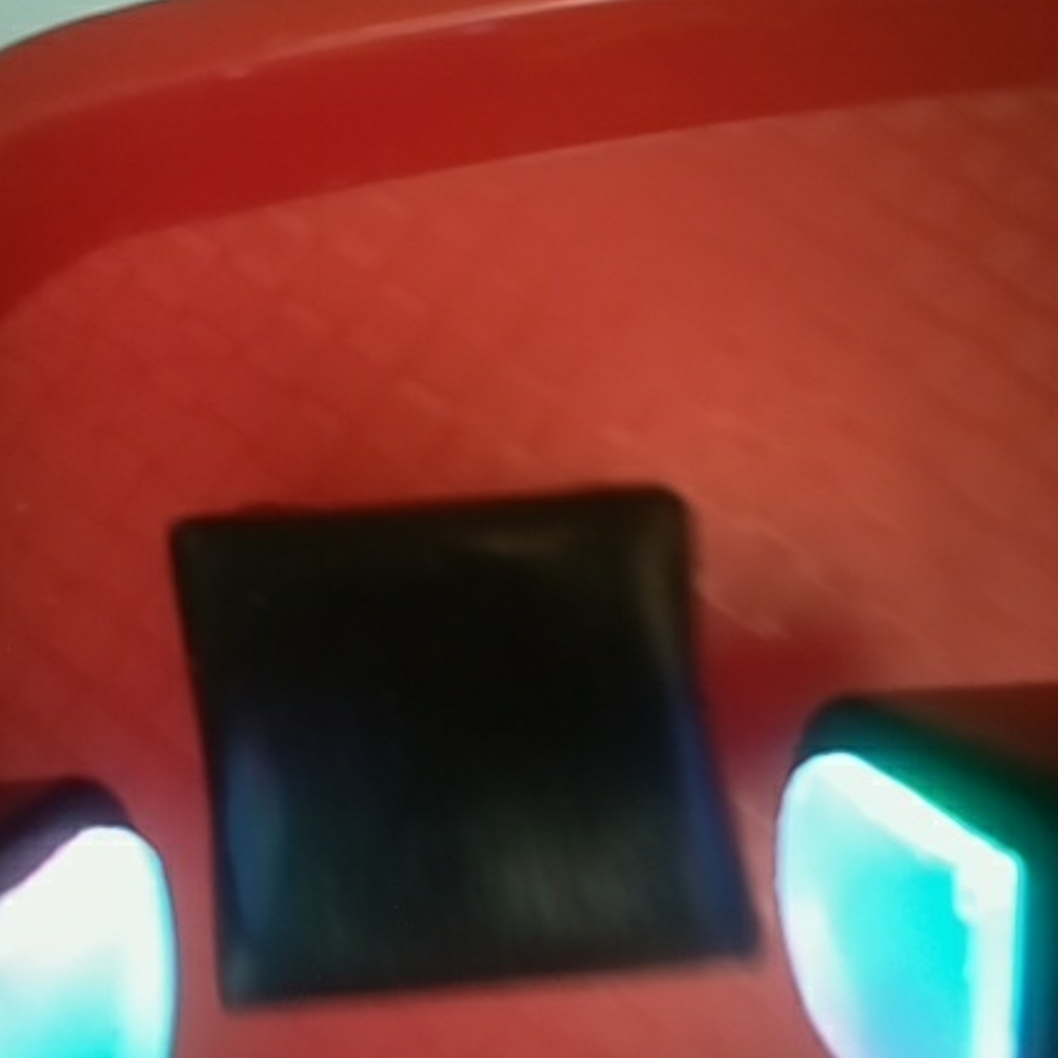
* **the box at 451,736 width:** 4.0 cm
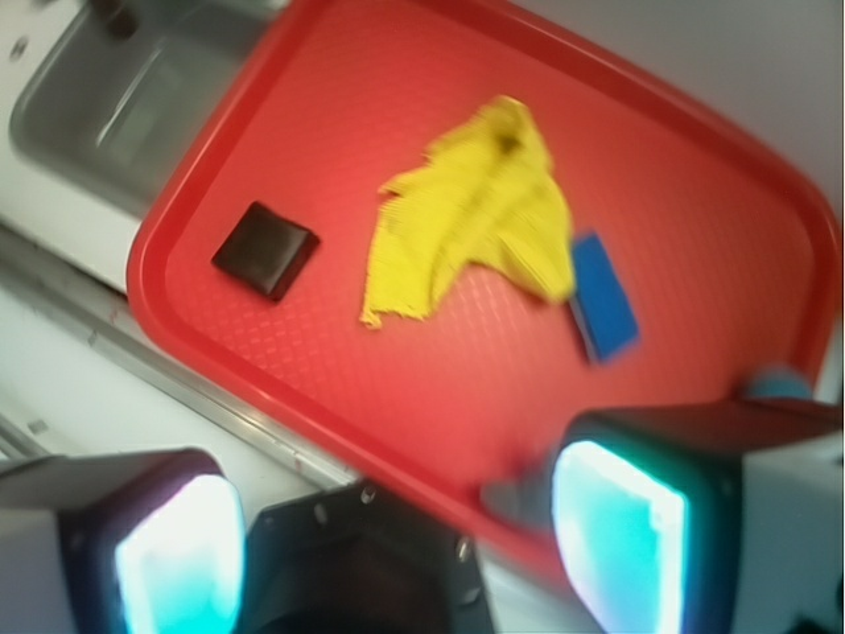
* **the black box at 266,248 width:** 4.3 cm
